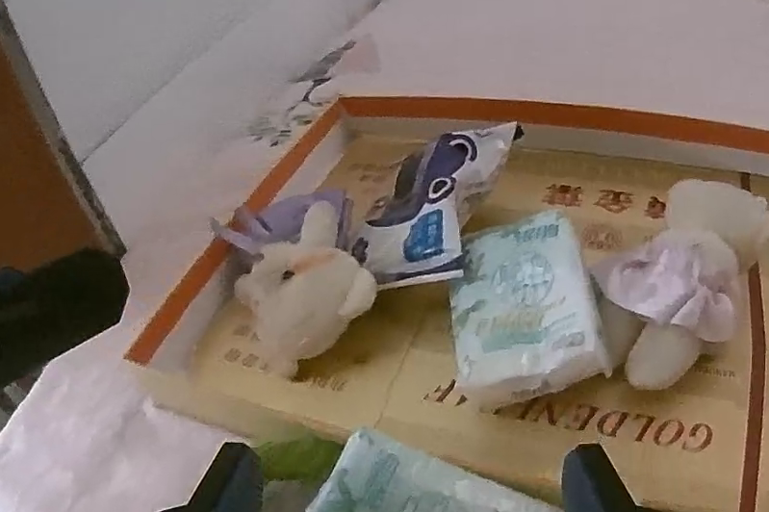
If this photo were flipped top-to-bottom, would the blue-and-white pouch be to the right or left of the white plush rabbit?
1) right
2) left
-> 1) right
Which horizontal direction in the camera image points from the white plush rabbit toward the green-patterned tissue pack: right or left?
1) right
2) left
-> 1) right
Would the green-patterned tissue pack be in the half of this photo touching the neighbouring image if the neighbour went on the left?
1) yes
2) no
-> 2) no
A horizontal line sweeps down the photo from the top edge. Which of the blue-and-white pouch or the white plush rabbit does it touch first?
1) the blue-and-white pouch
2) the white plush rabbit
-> 1) the blue-and-white pouch
